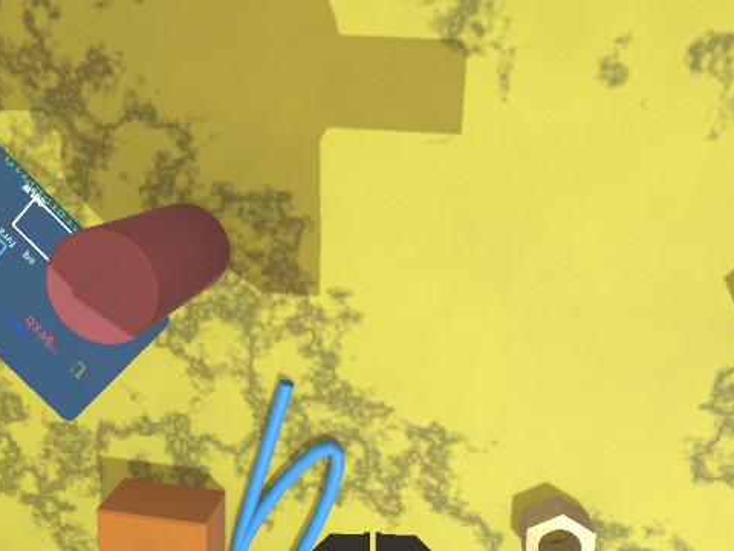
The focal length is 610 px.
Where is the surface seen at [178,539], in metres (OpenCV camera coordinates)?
(-0.057, 0.080, 0.182)

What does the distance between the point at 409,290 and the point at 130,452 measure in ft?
0.35

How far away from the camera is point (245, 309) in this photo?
18.3 centimetres

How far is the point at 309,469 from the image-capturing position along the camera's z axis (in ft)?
0.63

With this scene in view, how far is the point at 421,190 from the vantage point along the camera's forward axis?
16.8 centimetres

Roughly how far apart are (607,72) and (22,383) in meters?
0.20

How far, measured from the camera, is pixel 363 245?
174 millimetres

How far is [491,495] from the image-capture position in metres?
0.19

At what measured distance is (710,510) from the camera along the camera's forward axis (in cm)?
18.0

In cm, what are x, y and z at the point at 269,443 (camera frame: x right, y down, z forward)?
(-3.0, 5.2, 18.7)

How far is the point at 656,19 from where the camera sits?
0.15m

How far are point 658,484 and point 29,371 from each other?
19.9cm

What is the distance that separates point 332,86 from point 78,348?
0.375ft

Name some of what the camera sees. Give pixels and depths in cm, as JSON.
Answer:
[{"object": "block", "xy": [161, 518], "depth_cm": 18.2}, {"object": "cylinder", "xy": [135, 271], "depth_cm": 13.1}, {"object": "nut", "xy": [555, 518], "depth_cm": 17.5}]

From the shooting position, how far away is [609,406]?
0.579 ft
